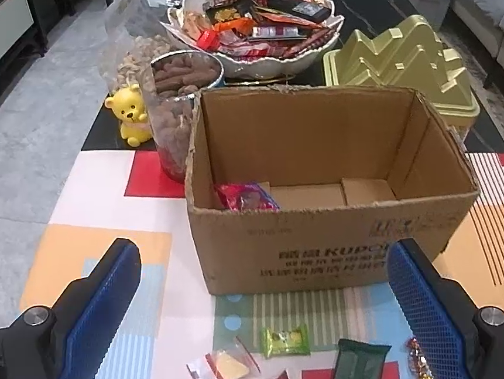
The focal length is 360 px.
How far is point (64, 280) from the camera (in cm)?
35.2
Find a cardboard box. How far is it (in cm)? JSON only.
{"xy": [363, 169], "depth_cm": 43.5}
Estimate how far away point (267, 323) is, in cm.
33.1
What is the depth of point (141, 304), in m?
0.34
